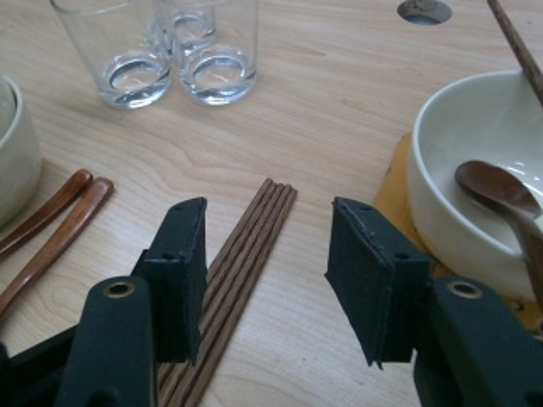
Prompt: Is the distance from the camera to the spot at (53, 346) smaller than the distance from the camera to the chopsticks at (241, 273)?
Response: Yes.

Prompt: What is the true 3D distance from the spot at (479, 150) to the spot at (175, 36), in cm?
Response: About 21 cm.

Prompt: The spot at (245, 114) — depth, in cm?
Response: About 29 cm.

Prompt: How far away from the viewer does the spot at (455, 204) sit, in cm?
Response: About 22 cm.

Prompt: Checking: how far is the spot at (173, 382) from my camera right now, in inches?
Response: About 7 in.

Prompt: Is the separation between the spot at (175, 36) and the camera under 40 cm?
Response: Yes.

